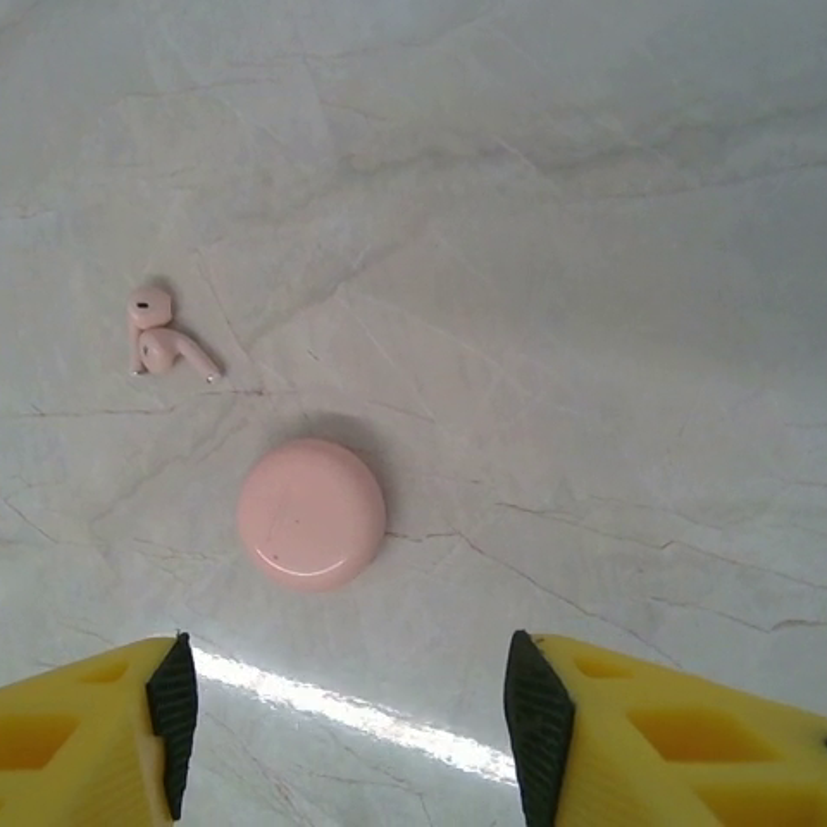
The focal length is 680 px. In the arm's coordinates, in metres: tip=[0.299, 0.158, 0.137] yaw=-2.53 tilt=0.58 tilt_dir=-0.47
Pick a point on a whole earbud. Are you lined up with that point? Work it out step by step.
Whole earbud: at (157, 345)
Spot straight below the gripper: (466, 542)
Error right in the image ~ -0.105 m
Error up in the image ~ 0.066 m
Image right, in the arm's axes = (cos(yaw), sin(yaw)) = (cos(-2.53), sin(-2.53)) = (-0.819, -0.574)
Image up, in the arm's axes = (-sin(yaw), cos(yaw)) = (0.574, -0.819)
Move = error right * image right + error up * image up = -0.105 * (-0.819, -0.574) + 0.066 * (0.574, -0.819) = (0.124, 0.006) m
New position = tip + move = (0.299, 0.158) + (0.124, 0.006) = (0.423, 0.164) m
Distance to move = sqrt(0.124**2 + 0.006**2) = 0.124 m
Lined up (within 0.02 m)? 0.124 >= 0.02, so no
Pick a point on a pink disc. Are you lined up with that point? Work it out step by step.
Pink disc: at (309, 500)
Spot straight below the gripper: (466, 542)
Error right in the image ~ -0.048 m
Error up in the image ~ 0.013 m
Image right, in the arm's axes = (cos(yaw), sin(yaw)) = (cos(-2.53), sin(-2.53)) = (-0.819, -0.574)
Image up, in the arm's axes = (-sin(yaw), cos(yaw)) = (0.574, -0.819)
Move = error right * image right + error up * image up = -0.048 * (-0.819, -0.574) + 0.013 * (0.574, -0.819) = (0.047, 0.017) m
New position = tip + move = (0.299, 0.158) + (0.047, 0.017) = (0.346, 0.175) m
Distance to move = sqrt(0.047**2 + 0.017**2) = 0.050 m
Lined up (within 0.02 m)? 0.050 >= 0.02, so no
